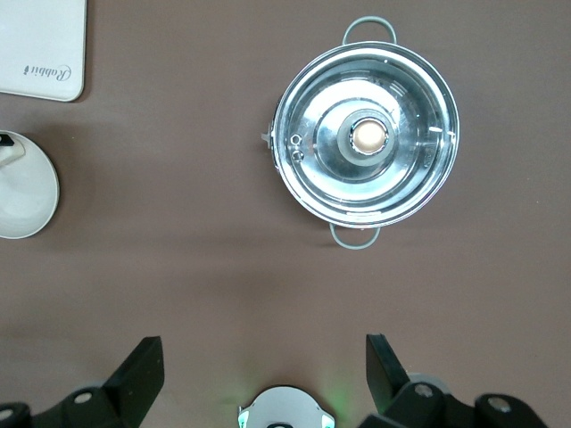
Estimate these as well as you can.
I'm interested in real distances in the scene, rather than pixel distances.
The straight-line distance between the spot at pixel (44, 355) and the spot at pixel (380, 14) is 90.5 cm.
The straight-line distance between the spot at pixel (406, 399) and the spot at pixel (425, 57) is 57.9 cm.
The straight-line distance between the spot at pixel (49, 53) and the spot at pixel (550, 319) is 99.4 cm.
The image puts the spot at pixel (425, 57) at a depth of 55.3 cm.
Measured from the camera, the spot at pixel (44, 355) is 70.4 cm away.
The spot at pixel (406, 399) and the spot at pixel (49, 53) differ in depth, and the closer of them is the spot at pixel (406, 399).
